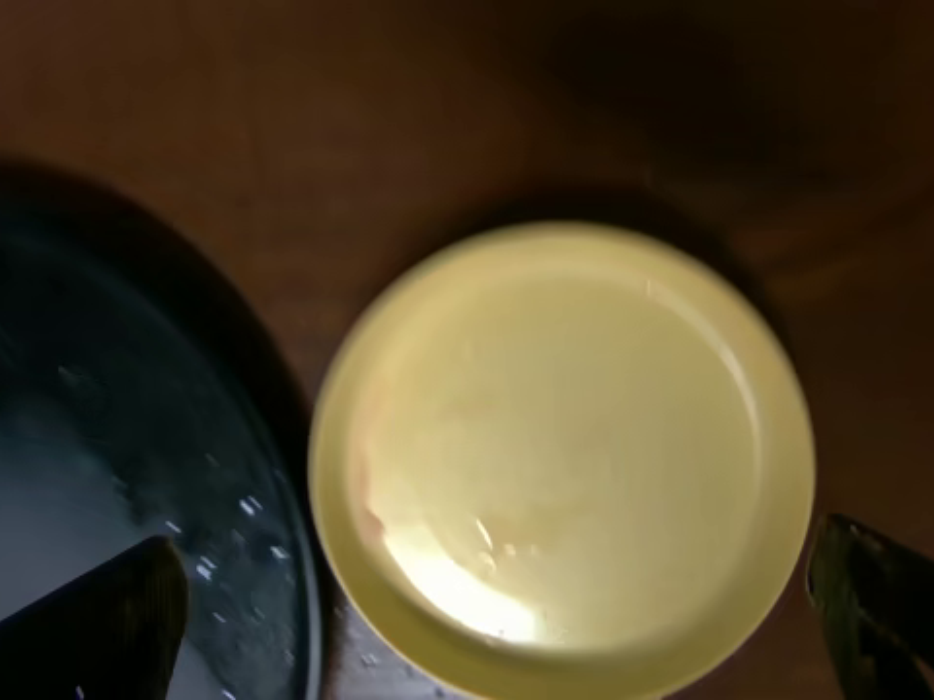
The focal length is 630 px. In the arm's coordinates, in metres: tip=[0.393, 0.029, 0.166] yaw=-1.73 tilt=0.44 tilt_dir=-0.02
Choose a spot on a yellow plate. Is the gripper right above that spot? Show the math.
Yellow plate: pixel (565, 440)
Spot straight below the gripper: (506, 434)
Error right in the picture ≈ 0.024 m
Error up in the picture ≈ -0.002 m
Picture right, in the arm's axes = (cos(yaw), sin(yaw)) = (cos(-1.73), sin(-1.73)) = (-0.159, -0.987)
Picture up, in the arm's axes = (-sin(yaw), cos(yaw)) = (0.987, -0.159)
Move = error right × picture right + error up × picture up = 0.024 × (-0.159, -0.987) + (-0.002) × (0.987, -0.159) = (-0.006, -0.023) m
Target = tip + move = (0.393, 0.029) + (-0.006, -0.023) = (0.387, 0.006) m
Length of the move = √((-0.006)² + (-0.023)²) = 0.024 m
Lined up (within 0.02 m)? 0.024 ≥ 0.02, so no
